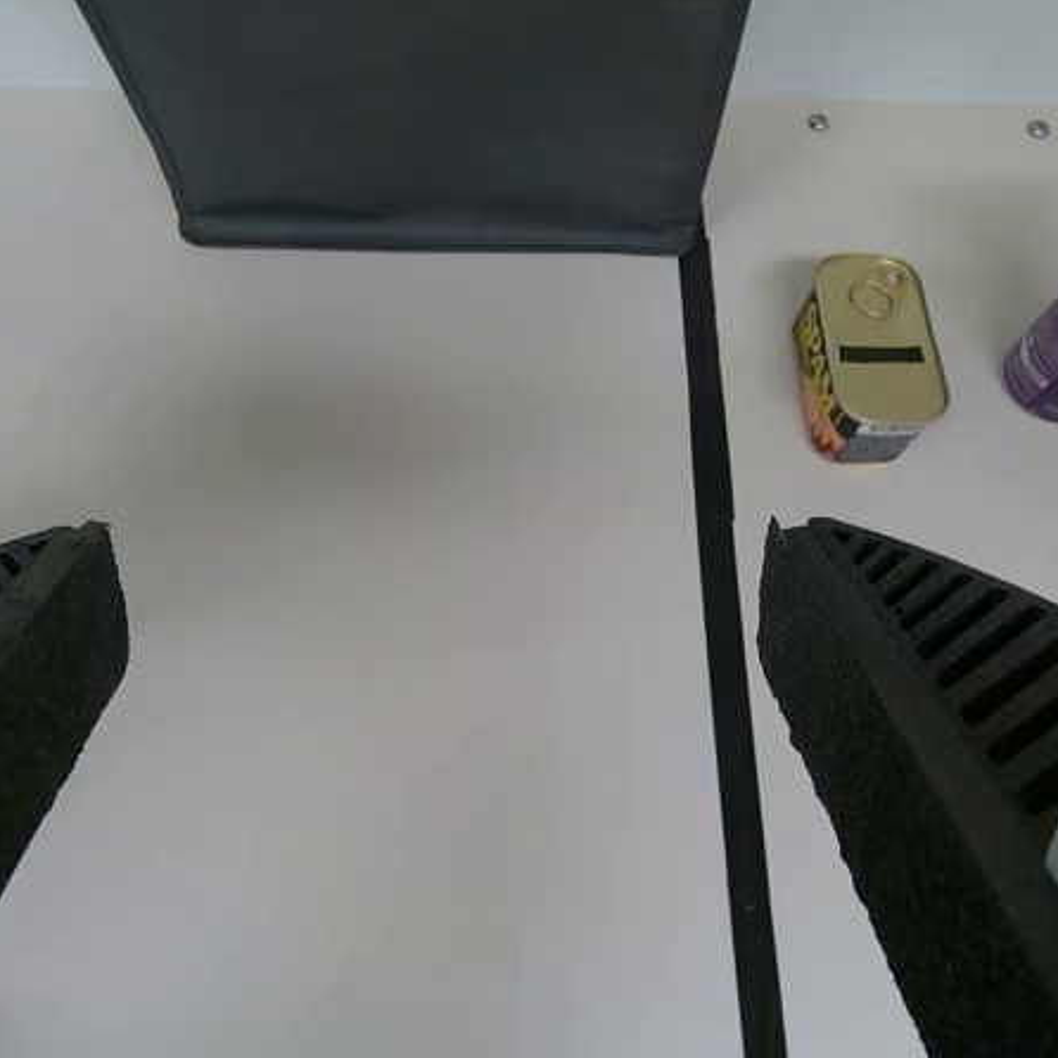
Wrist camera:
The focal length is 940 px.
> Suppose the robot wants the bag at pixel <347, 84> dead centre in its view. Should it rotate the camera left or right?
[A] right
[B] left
[B] left
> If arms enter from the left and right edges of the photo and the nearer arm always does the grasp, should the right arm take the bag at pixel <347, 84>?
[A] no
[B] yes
[A] no
